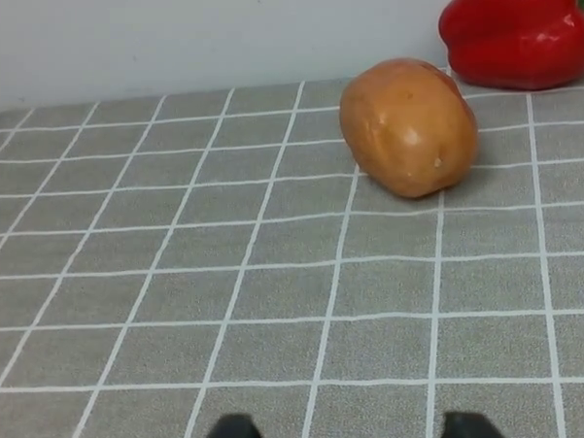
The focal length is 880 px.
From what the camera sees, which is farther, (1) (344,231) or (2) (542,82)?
(2) (542,82)

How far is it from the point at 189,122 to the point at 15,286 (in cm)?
16.4

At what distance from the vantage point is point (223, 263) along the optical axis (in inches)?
16.70

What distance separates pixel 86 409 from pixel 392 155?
0.178m

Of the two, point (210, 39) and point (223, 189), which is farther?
point (210, 39)

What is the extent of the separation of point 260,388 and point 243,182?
0.524 feet

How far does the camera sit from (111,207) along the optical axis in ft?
1.588

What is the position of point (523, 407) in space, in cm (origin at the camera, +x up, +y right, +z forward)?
(-7.0, 8.5, 31.8)

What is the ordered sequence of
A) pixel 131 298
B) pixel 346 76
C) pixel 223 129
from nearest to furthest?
pixel 131 298, pixel 223 129, pixel 346 76

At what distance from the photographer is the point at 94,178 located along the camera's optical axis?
1.685ft

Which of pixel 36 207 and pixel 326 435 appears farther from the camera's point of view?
pixel 36 207

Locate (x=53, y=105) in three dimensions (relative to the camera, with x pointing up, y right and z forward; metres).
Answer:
(0.077, -0.162, 0.613)

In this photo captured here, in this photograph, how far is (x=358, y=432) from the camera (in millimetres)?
322

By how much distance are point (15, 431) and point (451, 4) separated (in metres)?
0.330

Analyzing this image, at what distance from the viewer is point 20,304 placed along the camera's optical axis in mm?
425

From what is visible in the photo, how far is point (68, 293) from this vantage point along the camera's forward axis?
1.396 ft

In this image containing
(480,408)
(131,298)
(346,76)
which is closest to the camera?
(480,408)

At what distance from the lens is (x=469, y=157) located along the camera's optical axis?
0.422 metres

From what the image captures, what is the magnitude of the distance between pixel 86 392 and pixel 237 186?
15.4 centimetres

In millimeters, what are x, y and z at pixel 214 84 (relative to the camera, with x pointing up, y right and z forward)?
(90, -52, 595)

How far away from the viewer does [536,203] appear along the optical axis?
16.45 inches

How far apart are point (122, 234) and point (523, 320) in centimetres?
21.4

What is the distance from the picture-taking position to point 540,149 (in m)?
0.455
